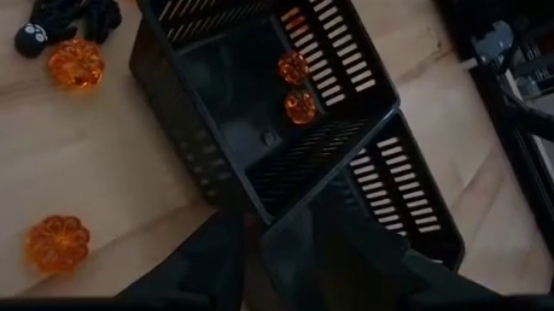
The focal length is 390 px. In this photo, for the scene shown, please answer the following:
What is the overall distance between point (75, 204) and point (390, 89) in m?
0.20

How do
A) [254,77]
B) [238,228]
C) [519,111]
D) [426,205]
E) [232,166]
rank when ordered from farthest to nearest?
[519,111] > [426,205] > [254,77] > [232,166] > [238,228]

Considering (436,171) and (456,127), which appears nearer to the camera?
(436,171)

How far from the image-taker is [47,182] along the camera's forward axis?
0.16 meters

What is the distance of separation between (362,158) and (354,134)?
0.05 meters

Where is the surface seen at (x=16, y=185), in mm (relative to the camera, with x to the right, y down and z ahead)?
(-106, 12, 150)

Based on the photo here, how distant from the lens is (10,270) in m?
0.14

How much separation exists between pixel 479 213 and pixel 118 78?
410 mm

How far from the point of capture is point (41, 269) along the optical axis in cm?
14.7

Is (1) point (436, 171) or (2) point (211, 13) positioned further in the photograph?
(1) point (436, 171)

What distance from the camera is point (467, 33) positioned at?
0.53m

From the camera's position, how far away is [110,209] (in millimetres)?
174

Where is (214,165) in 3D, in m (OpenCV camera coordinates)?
(-0.028, 0.004, 0.173)

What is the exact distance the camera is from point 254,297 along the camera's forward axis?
0.19 meters

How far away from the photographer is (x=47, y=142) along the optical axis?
162 mm

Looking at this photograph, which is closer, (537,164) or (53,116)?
(53,116)

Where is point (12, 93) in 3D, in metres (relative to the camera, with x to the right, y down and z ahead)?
(-0.113, -0.026, 0.157)

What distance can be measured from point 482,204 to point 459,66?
0.18 meters

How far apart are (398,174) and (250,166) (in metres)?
0.11

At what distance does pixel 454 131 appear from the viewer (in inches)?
18.09

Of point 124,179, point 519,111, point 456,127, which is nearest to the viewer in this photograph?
point 124,179

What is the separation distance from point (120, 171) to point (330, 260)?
128 mm

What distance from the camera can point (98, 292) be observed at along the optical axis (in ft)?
0.53
